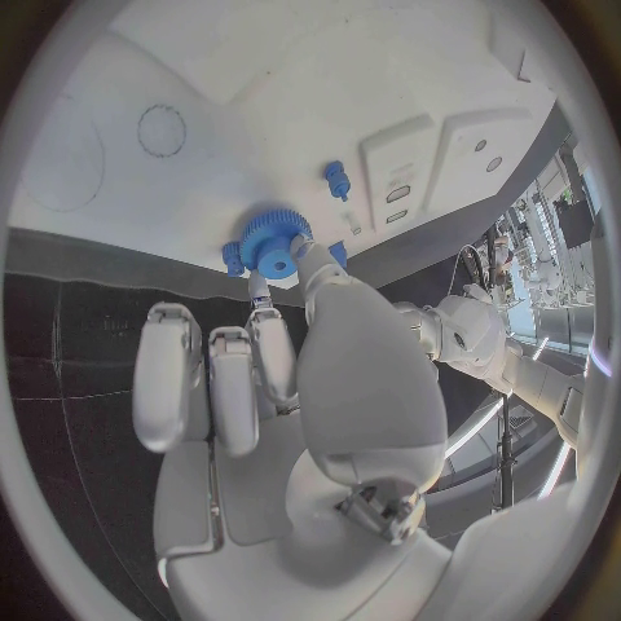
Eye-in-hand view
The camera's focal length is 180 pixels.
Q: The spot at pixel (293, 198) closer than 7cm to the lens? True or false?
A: false
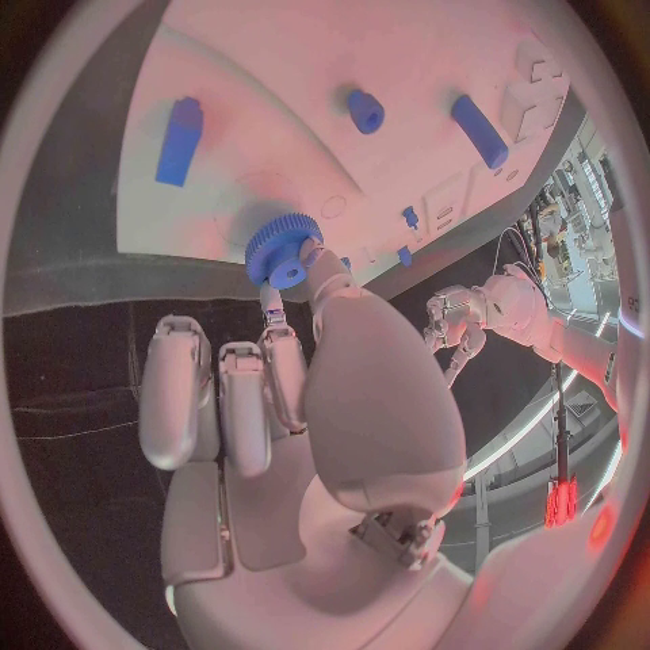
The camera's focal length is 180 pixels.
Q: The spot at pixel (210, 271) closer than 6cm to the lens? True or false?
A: false
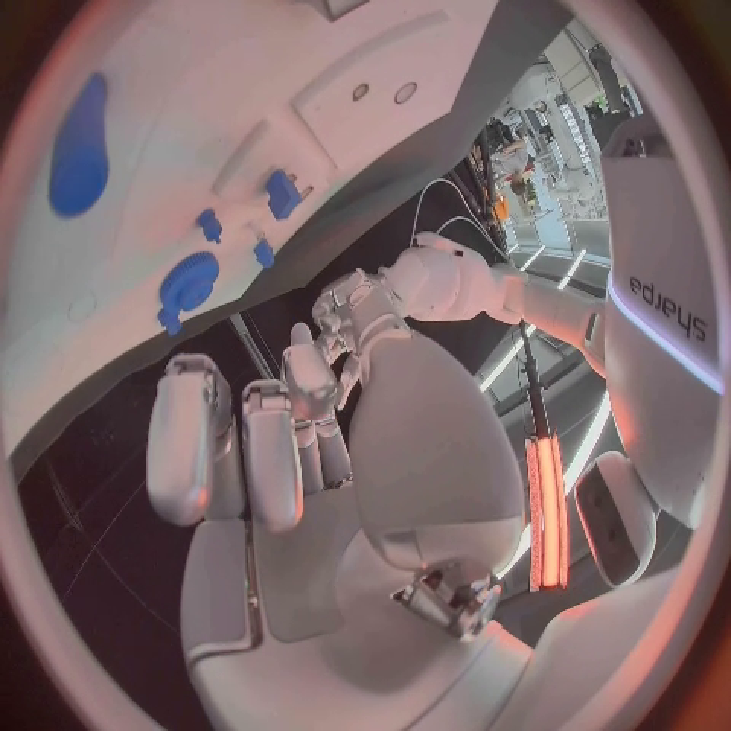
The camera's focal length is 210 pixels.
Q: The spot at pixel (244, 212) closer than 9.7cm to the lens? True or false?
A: false
